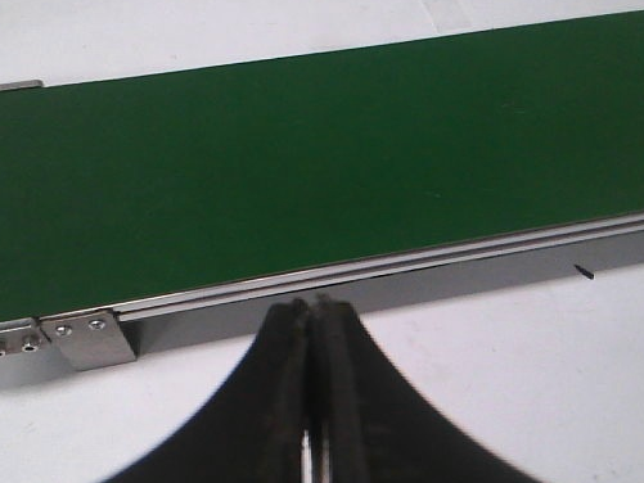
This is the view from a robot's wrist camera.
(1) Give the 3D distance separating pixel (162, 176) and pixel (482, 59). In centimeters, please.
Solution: Just about 21.3 centimeters.
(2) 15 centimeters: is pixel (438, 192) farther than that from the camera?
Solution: yes
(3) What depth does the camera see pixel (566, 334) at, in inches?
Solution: 15.2 inches or so.
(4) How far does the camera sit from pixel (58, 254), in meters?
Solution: I'd say 0.318 meters.
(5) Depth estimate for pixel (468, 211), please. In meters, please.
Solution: It's about 0.341 meters away.
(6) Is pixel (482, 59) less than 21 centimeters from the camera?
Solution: no
